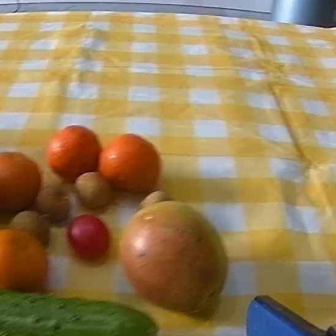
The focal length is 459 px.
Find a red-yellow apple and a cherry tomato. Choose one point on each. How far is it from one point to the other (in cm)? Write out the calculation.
Red-yellow apple: pixel (173, 255), depth ≈ 24.5 cm
Cherry tomato: pixel (89, 237), depth ≈ 29.5 cm
Difference across the image ≈ 4.7 cm
Depth difference = 29.5 - 24.5 = 5.0 cm
Straight-line distance = sqrt(difference across the image^2 + depth difference^2) = sqrt(4.7^2 + 5.0^2) = 6.9 cm
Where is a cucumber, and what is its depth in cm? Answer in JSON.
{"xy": [36, 322], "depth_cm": 23.1}
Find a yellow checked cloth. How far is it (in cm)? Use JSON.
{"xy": [231, 73], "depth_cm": 48.8}
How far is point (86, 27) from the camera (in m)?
0.578
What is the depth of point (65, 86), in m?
0.466
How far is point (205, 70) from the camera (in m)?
0.493
